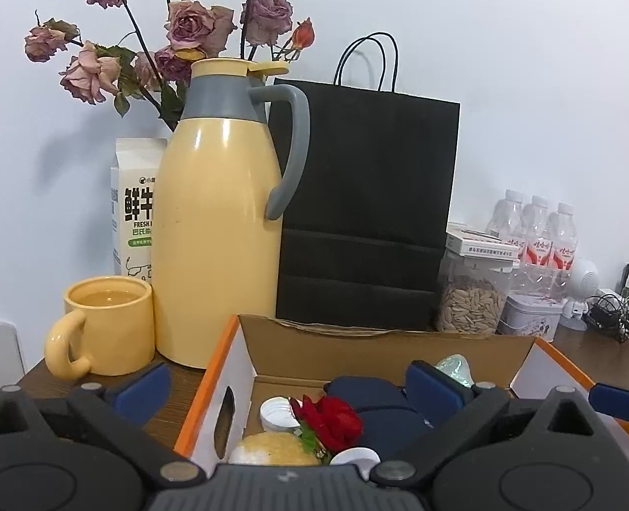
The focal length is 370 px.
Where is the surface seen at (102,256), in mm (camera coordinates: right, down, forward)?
(-384, -2, 590)

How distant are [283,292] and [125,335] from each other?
230mm

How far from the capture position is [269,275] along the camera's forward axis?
1.221 feet

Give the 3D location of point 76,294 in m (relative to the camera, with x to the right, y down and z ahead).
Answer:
(-0.247, 0.039, 0.326)

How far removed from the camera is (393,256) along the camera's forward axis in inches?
19.24

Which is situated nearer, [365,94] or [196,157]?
[196,157]

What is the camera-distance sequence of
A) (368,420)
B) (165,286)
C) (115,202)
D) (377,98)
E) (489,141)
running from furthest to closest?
(489,141), (377,98), (115,202), (165,286), (368,420)

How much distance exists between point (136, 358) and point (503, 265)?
18.39 inches

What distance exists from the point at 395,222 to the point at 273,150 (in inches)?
7.93

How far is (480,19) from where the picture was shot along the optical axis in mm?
513

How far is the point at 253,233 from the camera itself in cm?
34.1

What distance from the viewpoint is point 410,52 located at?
1.740ft

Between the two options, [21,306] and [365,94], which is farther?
[21,306]

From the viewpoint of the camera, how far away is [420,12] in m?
0.511

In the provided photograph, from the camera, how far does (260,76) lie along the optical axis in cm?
33.1

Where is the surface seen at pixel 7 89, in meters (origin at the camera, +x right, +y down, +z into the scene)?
(-0.616, -0.355, 0.498)

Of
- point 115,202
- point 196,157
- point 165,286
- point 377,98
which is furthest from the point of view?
point 377,98

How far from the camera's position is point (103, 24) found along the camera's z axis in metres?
0.489

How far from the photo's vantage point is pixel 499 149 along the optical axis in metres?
0.573

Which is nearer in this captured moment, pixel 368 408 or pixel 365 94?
pixel 368 408

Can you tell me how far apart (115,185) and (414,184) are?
0.376m

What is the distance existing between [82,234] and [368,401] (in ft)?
1.899

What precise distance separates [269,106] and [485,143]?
0.371 metres
